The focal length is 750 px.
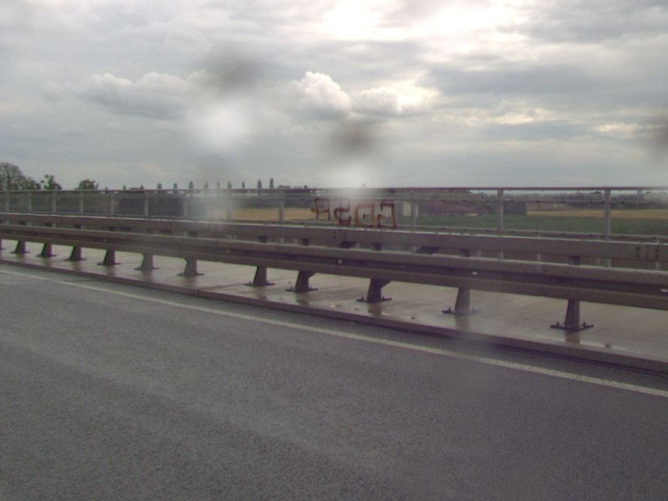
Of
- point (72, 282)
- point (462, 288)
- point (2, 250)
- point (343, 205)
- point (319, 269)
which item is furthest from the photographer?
point (2, 250)

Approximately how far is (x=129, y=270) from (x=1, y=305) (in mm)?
2751

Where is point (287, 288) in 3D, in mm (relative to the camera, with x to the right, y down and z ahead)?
(-579, 472, 9882)

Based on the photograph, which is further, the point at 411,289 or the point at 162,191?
the point at 162,191

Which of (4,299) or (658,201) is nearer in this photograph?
(658,201)

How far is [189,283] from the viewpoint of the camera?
11.0m

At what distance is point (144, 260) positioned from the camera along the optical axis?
1275cm

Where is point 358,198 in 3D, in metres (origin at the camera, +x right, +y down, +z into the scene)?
(0.46, -0.92, 13.54)

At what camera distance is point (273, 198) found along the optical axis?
15.4 meters

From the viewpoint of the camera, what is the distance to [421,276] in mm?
7939

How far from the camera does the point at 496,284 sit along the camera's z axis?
7.21 meters

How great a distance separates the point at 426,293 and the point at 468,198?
9.43ft

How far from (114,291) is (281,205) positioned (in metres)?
5.03

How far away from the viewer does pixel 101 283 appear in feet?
38.7

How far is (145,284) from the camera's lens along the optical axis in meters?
11.2

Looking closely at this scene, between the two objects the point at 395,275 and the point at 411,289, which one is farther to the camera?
the point at 411,289

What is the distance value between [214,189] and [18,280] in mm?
5360

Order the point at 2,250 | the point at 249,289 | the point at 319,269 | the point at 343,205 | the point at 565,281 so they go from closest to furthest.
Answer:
the point at 565,281
the point at 319,269
the point at 249,289
the point at 343,205
the point at 2,250

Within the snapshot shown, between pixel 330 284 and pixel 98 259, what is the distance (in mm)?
6400

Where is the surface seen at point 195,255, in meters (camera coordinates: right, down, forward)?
(-1.97, 0.05, 11.16)

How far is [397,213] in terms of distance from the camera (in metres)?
43.0

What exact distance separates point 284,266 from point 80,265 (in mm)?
5581

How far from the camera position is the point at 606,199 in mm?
9968
